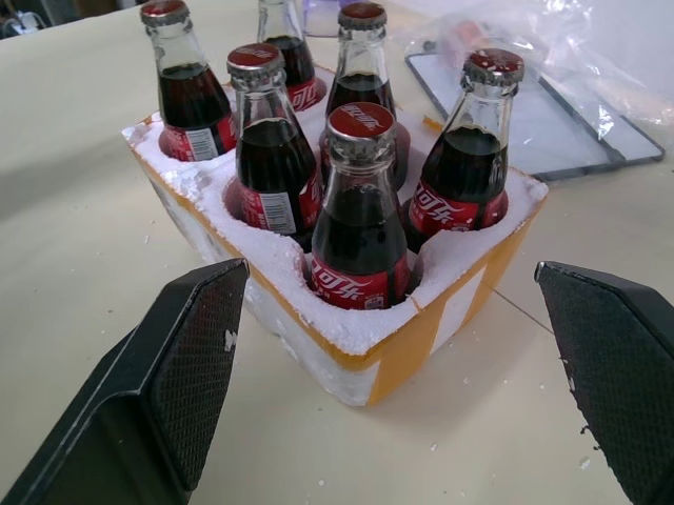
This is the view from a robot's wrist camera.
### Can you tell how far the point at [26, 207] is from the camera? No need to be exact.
about 39 centimeters

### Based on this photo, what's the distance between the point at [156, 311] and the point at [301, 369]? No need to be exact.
about 21 centimeters

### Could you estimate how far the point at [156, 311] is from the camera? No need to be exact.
about 7 centimeters

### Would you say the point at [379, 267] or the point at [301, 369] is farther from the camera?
the point at [301, 369]

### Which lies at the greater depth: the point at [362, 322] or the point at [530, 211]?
the point at [530, 211]

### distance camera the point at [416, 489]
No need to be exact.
about 22 centimeters

